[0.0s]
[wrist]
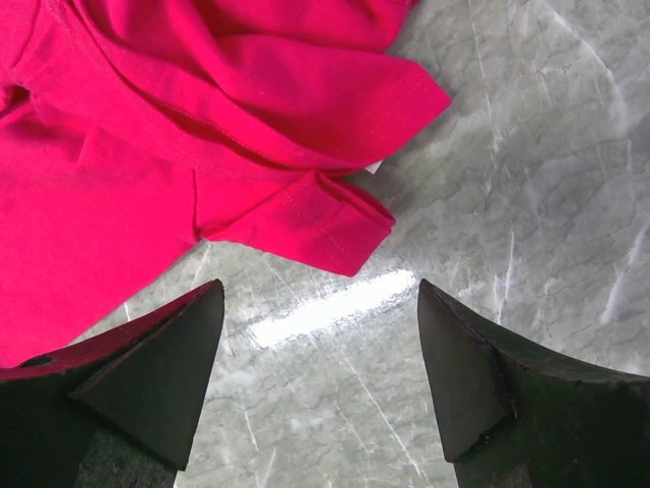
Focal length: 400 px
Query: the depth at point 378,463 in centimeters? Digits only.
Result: 23.6
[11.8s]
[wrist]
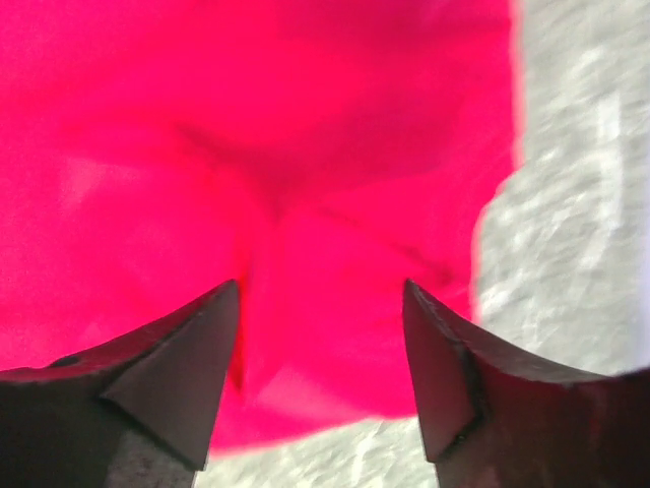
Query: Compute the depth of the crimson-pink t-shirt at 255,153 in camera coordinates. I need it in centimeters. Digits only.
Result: 19.4
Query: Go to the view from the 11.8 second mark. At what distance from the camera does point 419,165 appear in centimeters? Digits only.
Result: 22.9
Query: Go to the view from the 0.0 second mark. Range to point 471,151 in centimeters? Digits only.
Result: 17.4
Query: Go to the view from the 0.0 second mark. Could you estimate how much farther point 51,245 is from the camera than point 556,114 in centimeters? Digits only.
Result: 9.6
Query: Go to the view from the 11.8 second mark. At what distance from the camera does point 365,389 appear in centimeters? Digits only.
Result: 27.1
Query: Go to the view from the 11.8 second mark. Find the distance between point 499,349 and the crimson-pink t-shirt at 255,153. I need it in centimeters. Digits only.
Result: 14.8
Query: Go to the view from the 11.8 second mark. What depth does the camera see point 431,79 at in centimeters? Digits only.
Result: 21.2
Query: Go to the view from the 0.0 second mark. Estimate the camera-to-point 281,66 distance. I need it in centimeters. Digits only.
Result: 14.5
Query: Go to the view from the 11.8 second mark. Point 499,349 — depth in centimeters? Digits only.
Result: 8.5
